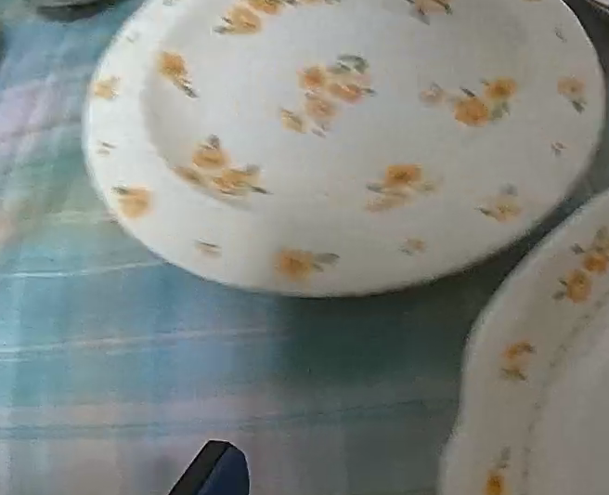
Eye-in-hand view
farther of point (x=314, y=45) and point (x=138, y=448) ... Point (x=314, y=45).
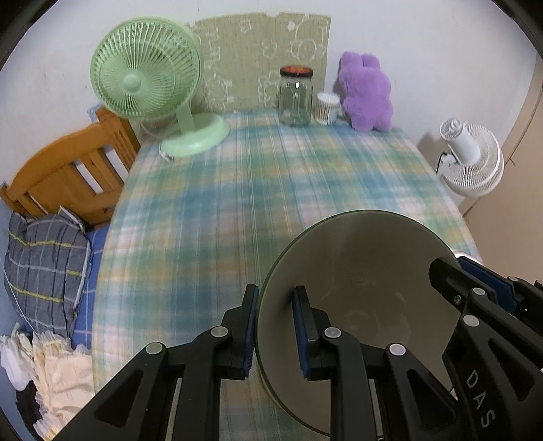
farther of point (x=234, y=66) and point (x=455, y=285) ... Point (x=234, y=66).
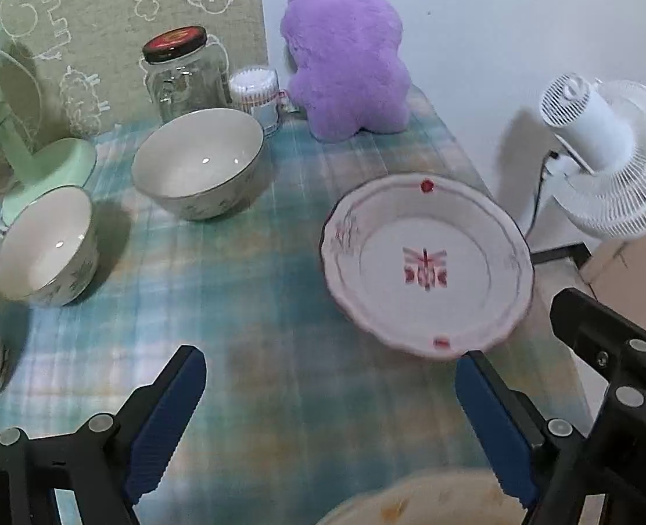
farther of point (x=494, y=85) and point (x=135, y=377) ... Point (x=494, y=85).
